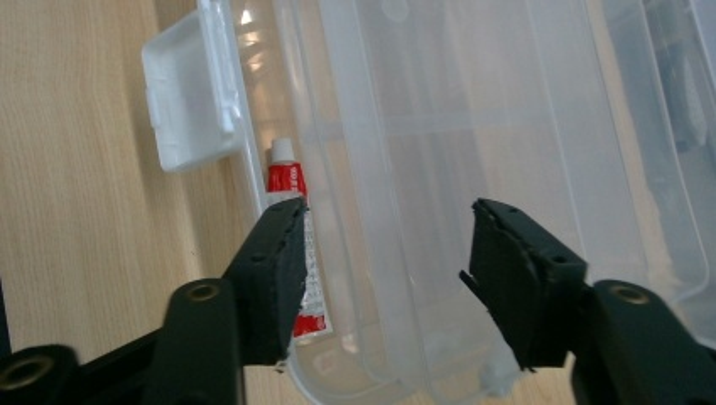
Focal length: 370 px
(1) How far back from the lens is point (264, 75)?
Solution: Approximately 266 mm.
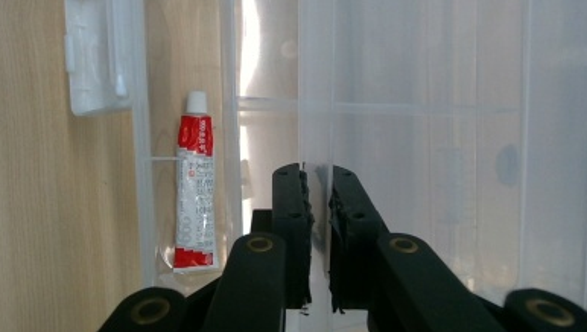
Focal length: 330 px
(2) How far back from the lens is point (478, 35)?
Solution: Approximately 203 mm.
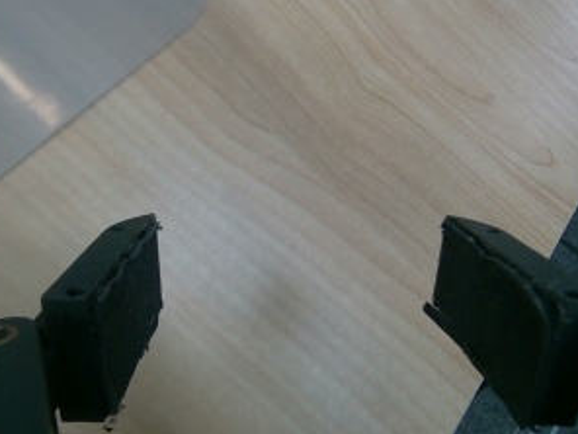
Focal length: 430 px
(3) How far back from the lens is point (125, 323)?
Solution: Approximately 77 mm.
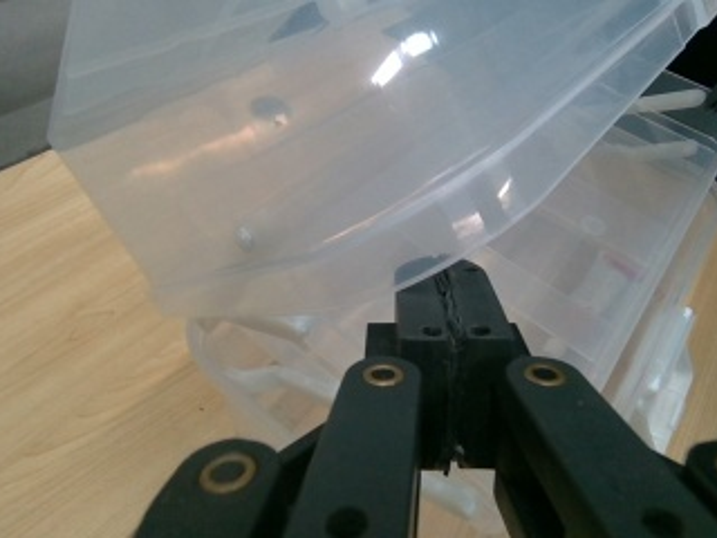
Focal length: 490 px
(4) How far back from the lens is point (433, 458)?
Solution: Approximately 83 mm.
